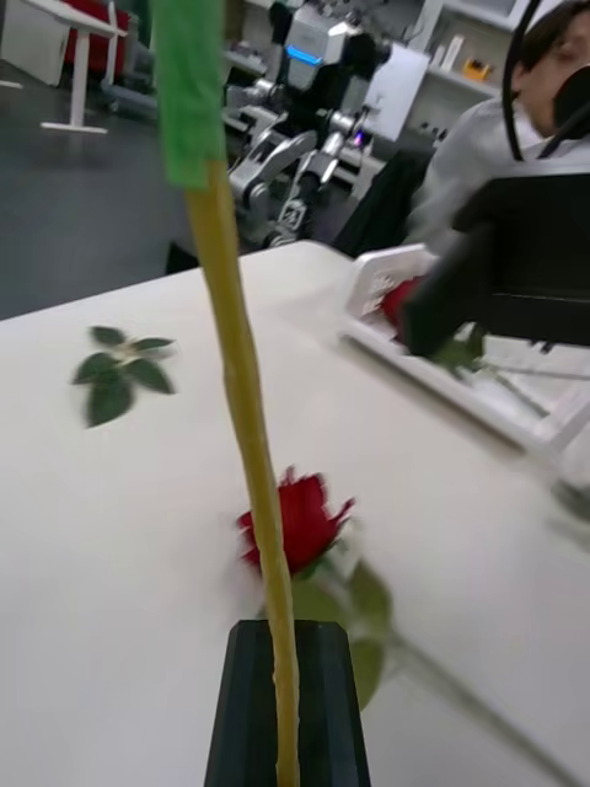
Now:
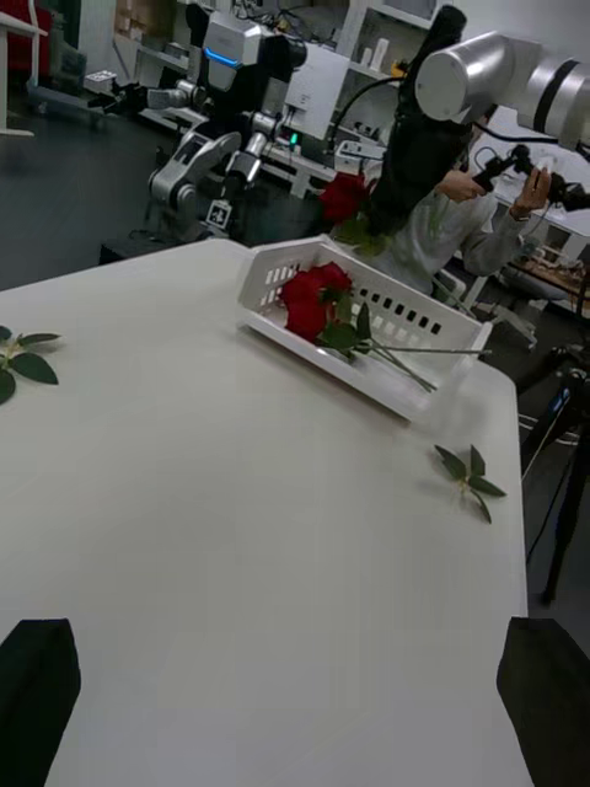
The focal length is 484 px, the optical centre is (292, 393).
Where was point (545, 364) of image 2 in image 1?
out of view
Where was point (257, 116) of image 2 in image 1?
[335, 115]
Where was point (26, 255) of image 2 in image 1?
[98, 249]
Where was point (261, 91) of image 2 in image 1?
[341, 90]
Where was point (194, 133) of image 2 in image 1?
[270, 132]
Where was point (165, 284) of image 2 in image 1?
[263, 289]
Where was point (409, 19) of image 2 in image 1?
[486, 16]
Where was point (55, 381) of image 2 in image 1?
[172, 391]
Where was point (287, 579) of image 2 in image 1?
[431, 631]
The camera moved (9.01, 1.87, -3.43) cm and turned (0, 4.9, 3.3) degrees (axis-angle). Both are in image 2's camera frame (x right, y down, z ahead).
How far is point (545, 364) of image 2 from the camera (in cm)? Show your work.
Match in image 1: out of view, so can't triangulate
Estimated depth ≈ 127.9 cm
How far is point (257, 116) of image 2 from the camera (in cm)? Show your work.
Match in image 1: (335, 115)
Lens distortion: small
Without the rotation = (335, 115) rotated by (0, -4.9, -3.3) degrees = (278, 115)
Parallax in x = 278 - 257 = 21 px
Pixels from centre = 278 - 292 = -14 px
Depth = (focal length × move right - pixels from centre × move ahead) / parallax = (484 × 9.01 - (-14) × (-3.43)) / 21 = (4360.84 - 48.02) / 21 = 4312.82 / 21 = 205.4 cm
